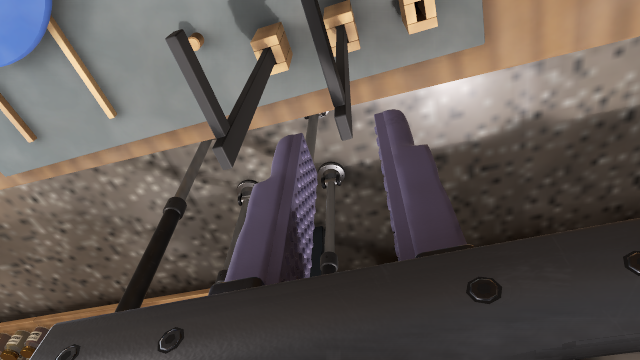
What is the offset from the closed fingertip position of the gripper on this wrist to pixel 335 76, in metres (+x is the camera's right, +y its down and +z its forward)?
(-0.003, -0.028, 0.007)

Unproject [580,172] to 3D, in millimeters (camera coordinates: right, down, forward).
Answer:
(902, -26, 1374)

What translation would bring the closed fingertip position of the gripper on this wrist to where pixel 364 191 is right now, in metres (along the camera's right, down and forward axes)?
(0.154, 0.055, 1.302)

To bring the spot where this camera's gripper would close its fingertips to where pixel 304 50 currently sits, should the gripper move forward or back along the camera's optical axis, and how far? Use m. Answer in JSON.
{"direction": "forward", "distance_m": 0.171}

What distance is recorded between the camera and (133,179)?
1.456 metres

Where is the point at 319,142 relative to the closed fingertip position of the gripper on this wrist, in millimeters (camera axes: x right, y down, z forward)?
(-11, -113, 1185)

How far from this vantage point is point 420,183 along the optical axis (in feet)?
0.334

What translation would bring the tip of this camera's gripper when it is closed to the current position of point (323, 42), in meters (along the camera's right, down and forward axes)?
(-0.008, -0.039, -0.001)

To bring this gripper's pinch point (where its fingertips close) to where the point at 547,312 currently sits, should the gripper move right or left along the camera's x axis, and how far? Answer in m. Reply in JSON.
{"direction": "right", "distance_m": 0.020}

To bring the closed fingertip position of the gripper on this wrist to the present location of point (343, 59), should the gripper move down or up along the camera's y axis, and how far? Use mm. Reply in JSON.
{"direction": "up", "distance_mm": 52}

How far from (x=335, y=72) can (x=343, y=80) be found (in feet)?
0.106

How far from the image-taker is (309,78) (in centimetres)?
33.7

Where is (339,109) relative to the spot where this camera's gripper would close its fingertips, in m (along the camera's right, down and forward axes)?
(-0.001, -0.016, 0.012)

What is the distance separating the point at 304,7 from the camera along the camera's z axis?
0.473 ft

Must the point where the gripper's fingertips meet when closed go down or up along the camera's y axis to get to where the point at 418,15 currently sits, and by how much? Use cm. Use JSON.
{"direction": "up", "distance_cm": 10.5}

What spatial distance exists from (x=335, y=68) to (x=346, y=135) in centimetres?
2.7

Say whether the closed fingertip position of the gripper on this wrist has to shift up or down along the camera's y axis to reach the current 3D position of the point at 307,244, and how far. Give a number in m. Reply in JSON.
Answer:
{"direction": "down", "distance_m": 0.032}

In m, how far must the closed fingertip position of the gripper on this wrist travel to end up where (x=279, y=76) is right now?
0.204

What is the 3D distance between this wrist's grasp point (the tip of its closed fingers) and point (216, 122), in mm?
59

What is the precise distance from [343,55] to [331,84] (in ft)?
0.223
